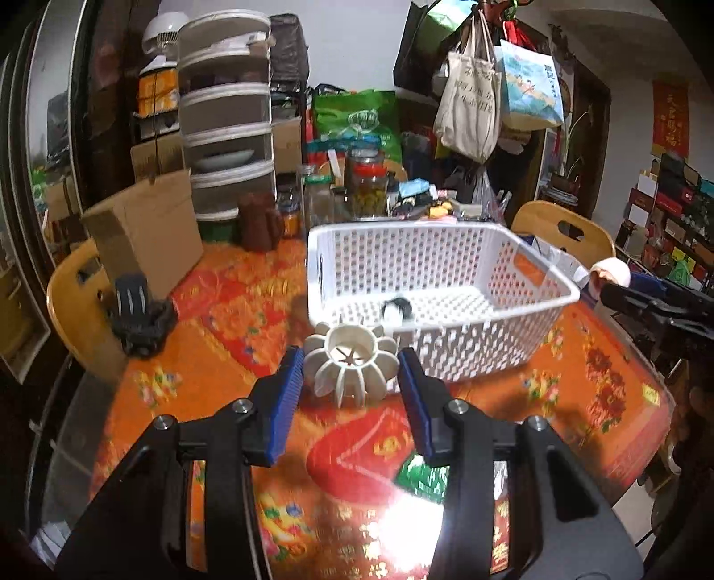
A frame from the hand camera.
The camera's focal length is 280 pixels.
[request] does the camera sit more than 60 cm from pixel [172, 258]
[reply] Nope
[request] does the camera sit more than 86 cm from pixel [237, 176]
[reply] Nope
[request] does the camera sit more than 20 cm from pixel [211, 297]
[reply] Yep
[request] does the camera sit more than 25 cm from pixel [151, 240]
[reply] Yep
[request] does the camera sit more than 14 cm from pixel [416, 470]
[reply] Yep
